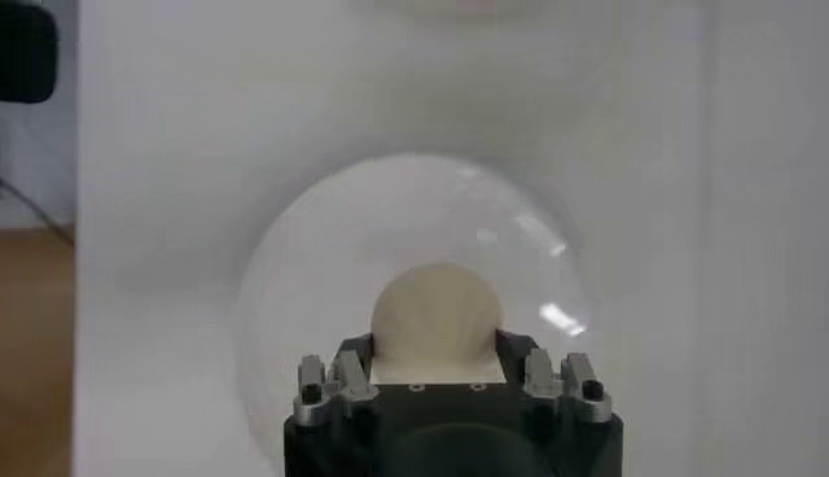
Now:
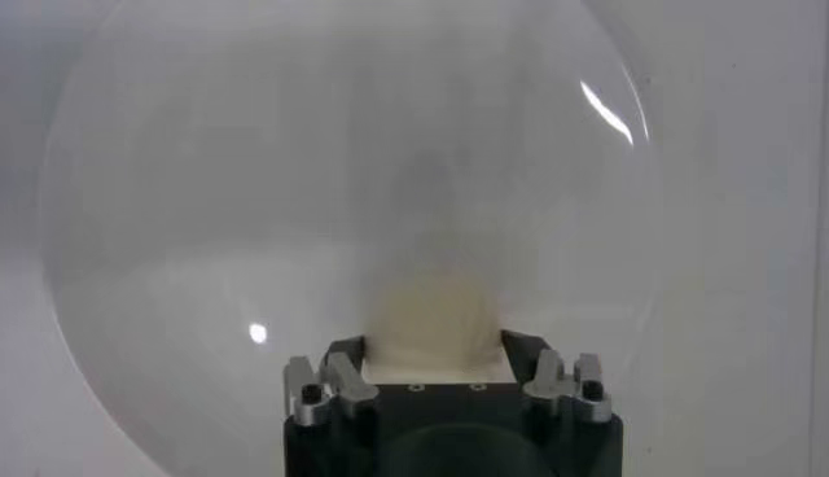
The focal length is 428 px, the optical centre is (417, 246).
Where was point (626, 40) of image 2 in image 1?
[579, 222]
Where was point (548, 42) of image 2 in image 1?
[529, 230]
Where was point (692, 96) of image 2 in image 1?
[622, 256]
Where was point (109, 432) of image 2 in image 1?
[250, 448]
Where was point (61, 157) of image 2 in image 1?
[252, 286]
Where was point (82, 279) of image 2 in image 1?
[252, 355]
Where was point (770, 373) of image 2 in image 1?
[678, 443]
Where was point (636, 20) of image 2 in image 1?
[586, 209]
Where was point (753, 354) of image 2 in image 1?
[665, 428]
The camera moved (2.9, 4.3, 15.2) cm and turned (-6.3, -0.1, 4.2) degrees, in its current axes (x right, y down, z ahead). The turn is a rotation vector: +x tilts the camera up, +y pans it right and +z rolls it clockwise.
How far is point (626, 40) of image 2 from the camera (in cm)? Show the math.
In image 1: (579, 222)
Lens distortion: small
With the camera's turn undone = (579, 222) rotated by (6.3, 0.1, -4.2) degrees = (578, 162)
Shift in y = 162 - 40 = 122 px
Pixels from centre = 162 - 246 = -84 px
Depth = (focal length * move down - pixels from centre * move ahead) / shift = (428 * 4.3 - (-84) * 15.2) / 122 = (1840.4 - (-1276.8)) / 122 = 3117.2 / 122 = 25.6 cm
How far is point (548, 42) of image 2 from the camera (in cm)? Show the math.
In image 1: (529, 230)
Lens distortion: small
With the camera's turn undone = (529, 230) rotated by (6.3, 0.1, -4.2) degrees = (528, 174)
Shift in y = 174 - 42 = 132 px
Pixels from centre = 174 - 246 = -72 px
Depth = (focal length * move down - pixels from centre * move ahead) / shift = (428 * 4.3 - (-72) * 15.2) / 132 = (1840.4 - (-1094.4)) / 132 = 2934.8 / 132 = 22.2 cm
